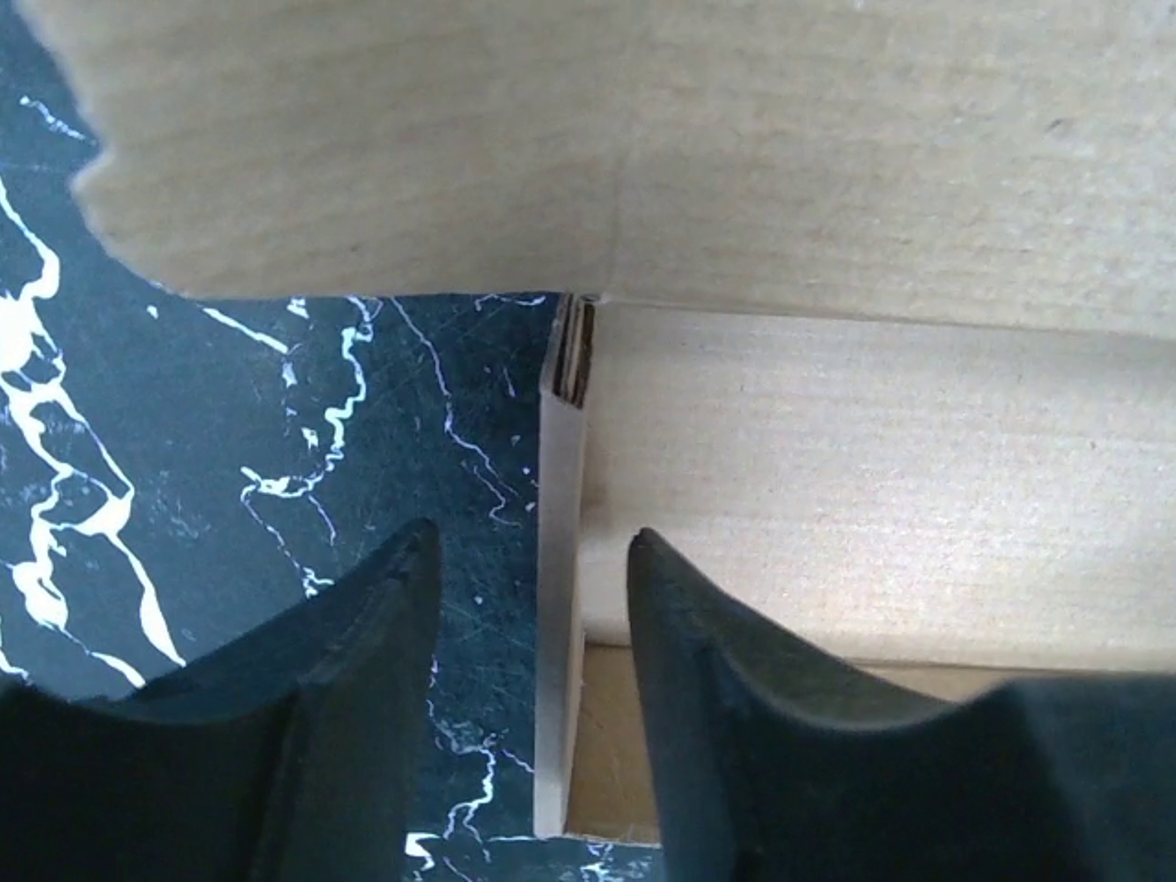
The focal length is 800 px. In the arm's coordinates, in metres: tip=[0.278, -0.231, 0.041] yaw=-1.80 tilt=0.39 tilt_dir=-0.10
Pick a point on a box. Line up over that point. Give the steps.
Box: pixel (1068, 441)
Where the gripper would land: (537, 483)
Gap right in the picture ≈ 0.105 m
Gap up in the picture ≈ 0.014 m
Picture right, in the arm's axes = (cos(yaw), sin(yaw)) = (cos(-1.80), sin(-1.80)) = (-0.227, -0.974)
Picture up, in the arm's axes = (-sin(yaw), cos(yaw)) = (0.974, -0.227)
Move = gap right × picture right + gap up × picture up = 0.105 × (-0.227, -0.974) + 0.014 × (0.974, -0.227) = (-0.010, -0.105) m
Goal = tip + move = (0.278, -0.231) + (-0.010, -0.105) = (0.268, -0.336) m
Distance to move = √((-0.010)² + (-0.105)²) = 0.105 m
Lined up already (within 0.02 m)? 0.105 ≥ 0.02, so no
